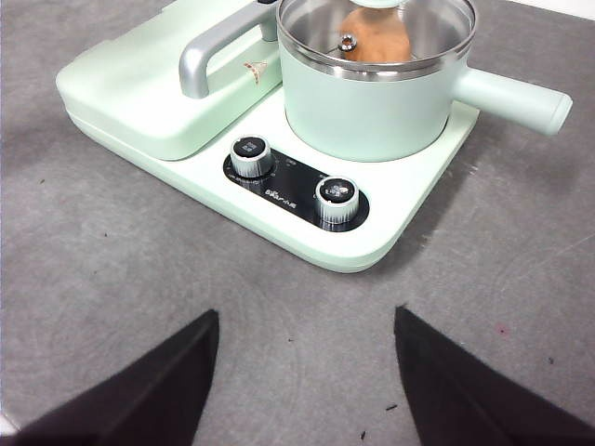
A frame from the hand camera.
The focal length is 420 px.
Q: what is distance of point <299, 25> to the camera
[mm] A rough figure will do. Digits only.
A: 355
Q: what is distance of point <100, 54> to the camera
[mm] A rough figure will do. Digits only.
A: 412
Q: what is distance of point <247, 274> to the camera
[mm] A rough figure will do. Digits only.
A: 356
